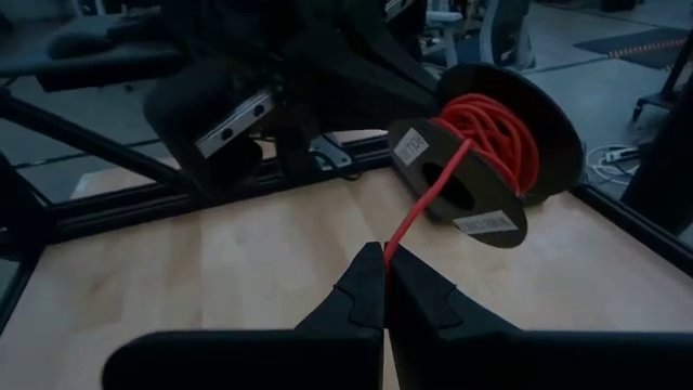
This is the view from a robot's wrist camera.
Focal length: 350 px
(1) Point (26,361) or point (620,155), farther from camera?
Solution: point (620,155)
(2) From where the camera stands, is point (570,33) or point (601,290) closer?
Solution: point (601,290)
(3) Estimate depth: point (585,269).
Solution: 398 millimetres
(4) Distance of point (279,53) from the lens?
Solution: 171 millimetres
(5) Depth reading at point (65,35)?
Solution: 744 millimetres
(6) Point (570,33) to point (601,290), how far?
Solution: 4869 millimetres
